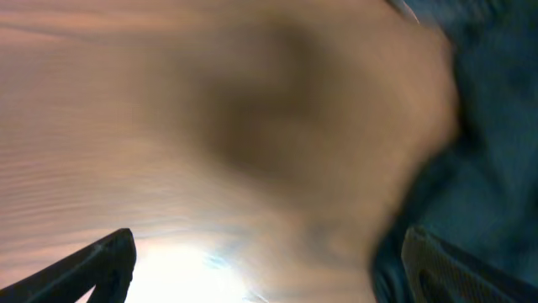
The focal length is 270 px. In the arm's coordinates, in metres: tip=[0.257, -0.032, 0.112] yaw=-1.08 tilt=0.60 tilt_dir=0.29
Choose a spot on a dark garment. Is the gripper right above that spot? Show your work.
Dark garment: at (472, 201)
Going straight down, the gripper lands at: (245, 218)
Error right in the picture ~ 0.188 m
Error up in the picture ~ 0.015 m
Picture right, in the arm's axes = (cos(yaw), sin(yaw)) = (cos(-1.08), sin(-1.08)) = (0.471, -0.882)
Picture up, in the arm's axes = (-sin(yaw), cos(yaw)) = (0.882, 0.471)
Move = error right * picture right + error up * picture up = 0.188 * (0.471, -0.882) + 0.015 * (0.882, 0.471) = (0.102, -0.159) m
Target = tip + move = (0.257, -0.032) + (0.102, -0.159) = (0.359, -0.191) m
Distance to move = sqrt(0.102**2 + (-0.159)**2) = 0.189 m
Lined up (within 0.02 m)? 0.189 >= 0.02, so no
